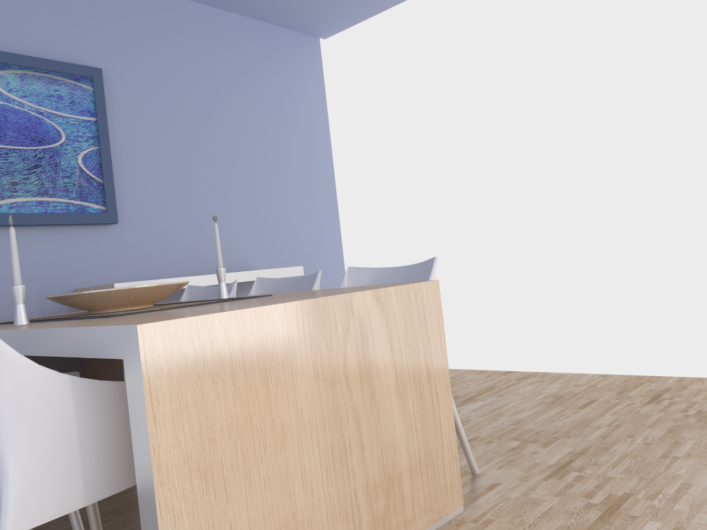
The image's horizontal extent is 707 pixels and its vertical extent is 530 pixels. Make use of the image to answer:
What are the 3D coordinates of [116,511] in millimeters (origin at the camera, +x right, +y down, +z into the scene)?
(-861, 894, 2224)

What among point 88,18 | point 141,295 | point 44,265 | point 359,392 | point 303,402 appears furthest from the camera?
point 88,18

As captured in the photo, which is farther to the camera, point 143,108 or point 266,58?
point 266,58

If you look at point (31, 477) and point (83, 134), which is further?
point (83, 134)

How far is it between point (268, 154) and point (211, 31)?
3.02ft

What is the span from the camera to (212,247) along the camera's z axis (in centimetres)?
408

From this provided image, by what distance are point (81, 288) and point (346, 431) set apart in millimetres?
2328

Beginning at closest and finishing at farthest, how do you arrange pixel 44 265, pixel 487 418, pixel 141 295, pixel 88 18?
pixel 141 295, pixel 487 418, pixel 44 265, pixel 88 18

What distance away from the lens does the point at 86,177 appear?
3.42 m

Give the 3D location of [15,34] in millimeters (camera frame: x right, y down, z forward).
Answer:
(-1808, -1232, 3276)

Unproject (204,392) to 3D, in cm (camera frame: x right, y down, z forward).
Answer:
(-31, 26, 125)

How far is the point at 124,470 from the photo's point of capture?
4.20 ft

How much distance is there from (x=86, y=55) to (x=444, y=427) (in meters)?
3.02

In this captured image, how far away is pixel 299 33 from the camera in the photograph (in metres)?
4.85

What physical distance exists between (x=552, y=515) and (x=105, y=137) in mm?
3029

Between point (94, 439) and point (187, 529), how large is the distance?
0.85 feet

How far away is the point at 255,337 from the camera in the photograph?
136 centimetres

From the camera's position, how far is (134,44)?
3.79 metres

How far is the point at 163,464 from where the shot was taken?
1.17m

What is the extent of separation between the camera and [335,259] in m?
4.92

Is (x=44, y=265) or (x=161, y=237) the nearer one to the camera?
(x=44, y=265)

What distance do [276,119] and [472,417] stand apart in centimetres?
271

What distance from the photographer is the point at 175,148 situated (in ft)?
12.9
